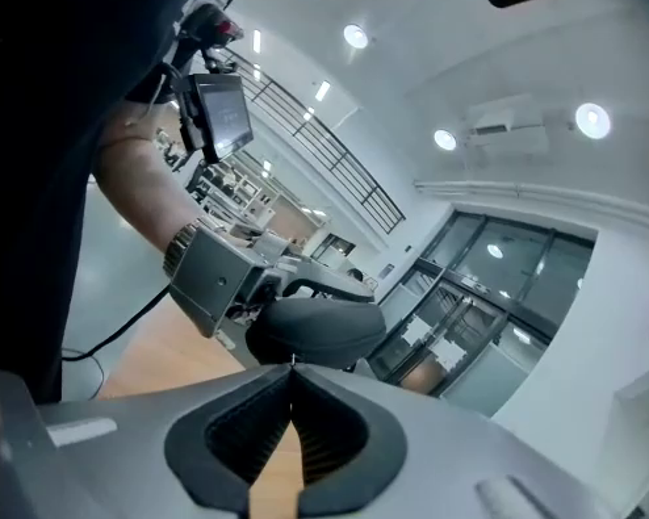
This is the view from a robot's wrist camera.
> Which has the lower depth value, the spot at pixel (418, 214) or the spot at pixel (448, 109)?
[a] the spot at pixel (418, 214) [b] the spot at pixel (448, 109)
b
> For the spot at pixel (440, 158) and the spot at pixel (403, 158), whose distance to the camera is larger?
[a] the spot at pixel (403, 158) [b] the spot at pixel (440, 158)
a
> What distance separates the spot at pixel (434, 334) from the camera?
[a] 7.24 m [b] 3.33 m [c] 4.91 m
b
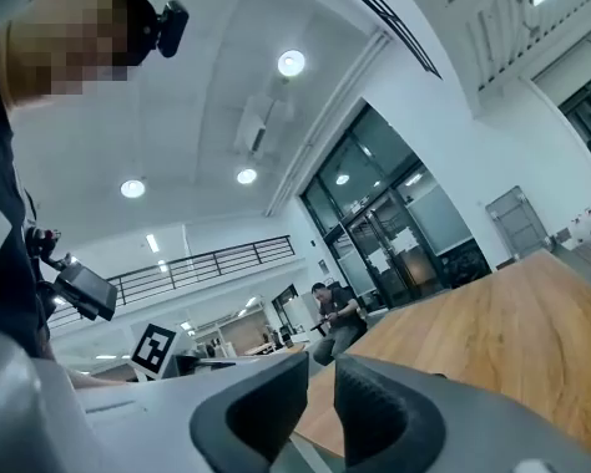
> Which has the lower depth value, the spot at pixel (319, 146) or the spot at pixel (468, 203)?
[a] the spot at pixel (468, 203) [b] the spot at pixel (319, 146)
a
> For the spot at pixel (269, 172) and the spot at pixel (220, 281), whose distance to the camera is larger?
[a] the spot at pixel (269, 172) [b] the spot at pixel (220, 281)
a
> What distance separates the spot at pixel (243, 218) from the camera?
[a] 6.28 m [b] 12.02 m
a
